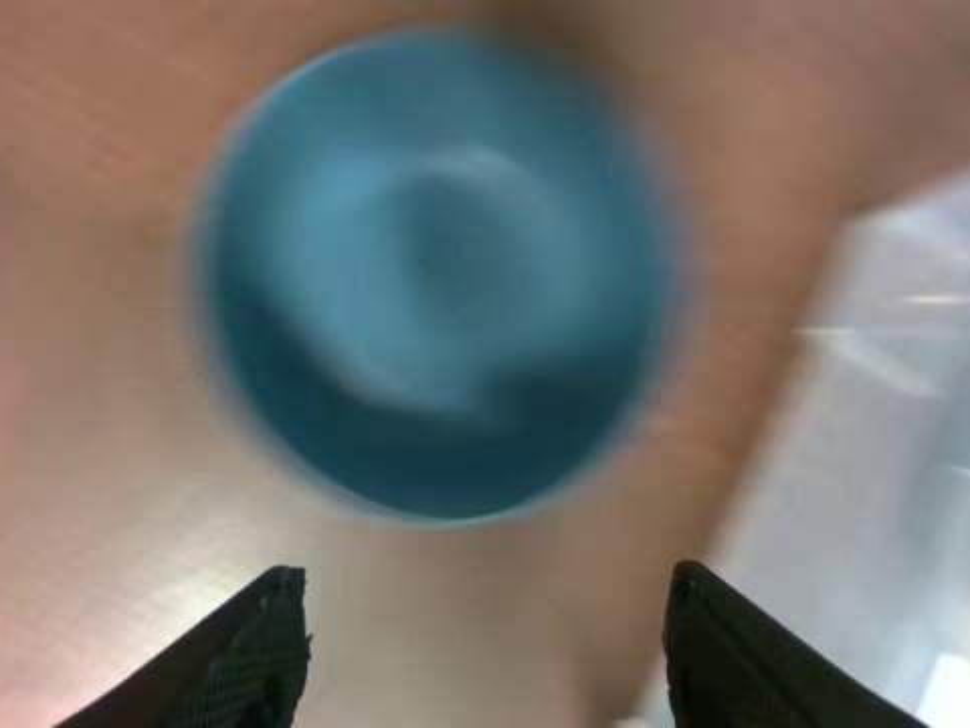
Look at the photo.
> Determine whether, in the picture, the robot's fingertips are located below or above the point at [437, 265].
below
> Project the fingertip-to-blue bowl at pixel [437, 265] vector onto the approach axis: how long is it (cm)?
20.5 centimetres
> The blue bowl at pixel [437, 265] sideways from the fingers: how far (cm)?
1.4 centimetres to the left
